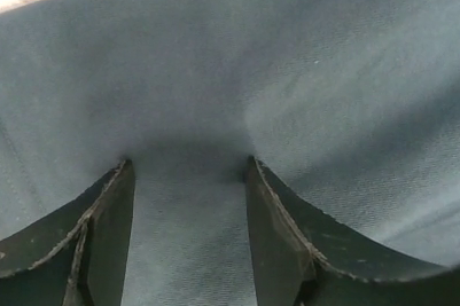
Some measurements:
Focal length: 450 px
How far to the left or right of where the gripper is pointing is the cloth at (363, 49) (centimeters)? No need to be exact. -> 5 cm right
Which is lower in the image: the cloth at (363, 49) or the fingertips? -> the fingertips
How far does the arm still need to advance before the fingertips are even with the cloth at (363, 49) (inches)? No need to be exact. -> 1 in
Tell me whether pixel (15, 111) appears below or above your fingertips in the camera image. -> above
